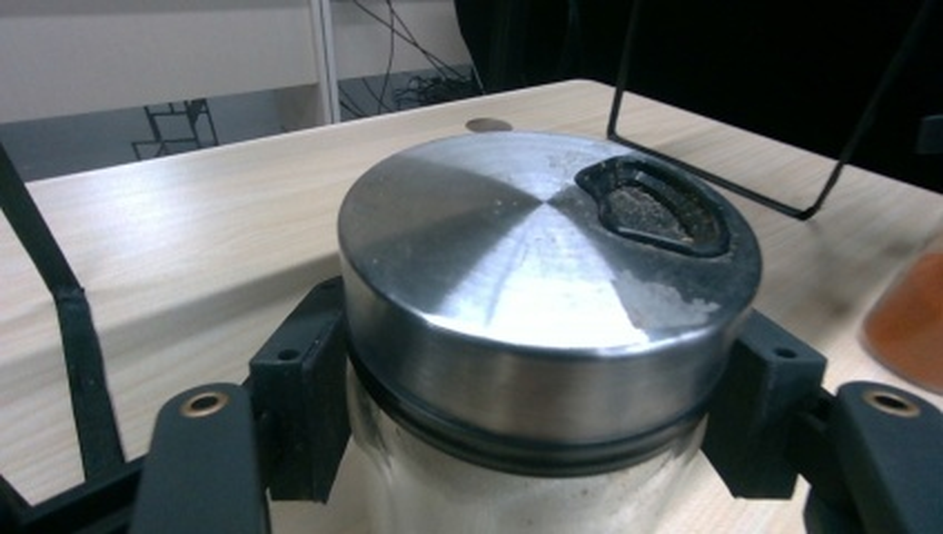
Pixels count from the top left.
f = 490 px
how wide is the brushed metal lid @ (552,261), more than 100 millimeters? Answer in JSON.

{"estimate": false}

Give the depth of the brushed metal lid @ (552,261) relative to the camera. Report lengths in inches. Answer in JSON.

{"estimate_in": 2.6}

